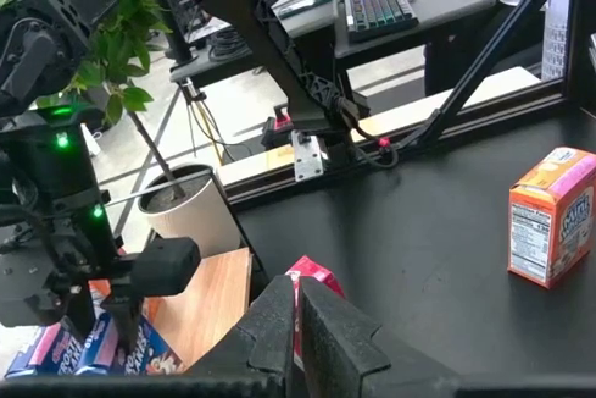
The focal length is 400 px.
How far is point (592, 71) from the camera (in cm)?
54.4
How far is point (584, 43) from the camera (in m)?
0.526
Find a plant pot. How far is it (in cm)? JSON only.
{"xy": [200, 220], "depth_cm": 55.1}
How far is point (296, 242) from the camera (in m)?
0.598
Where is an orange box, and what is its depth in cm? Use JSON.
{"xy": [555, 194], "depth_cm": 33.4}
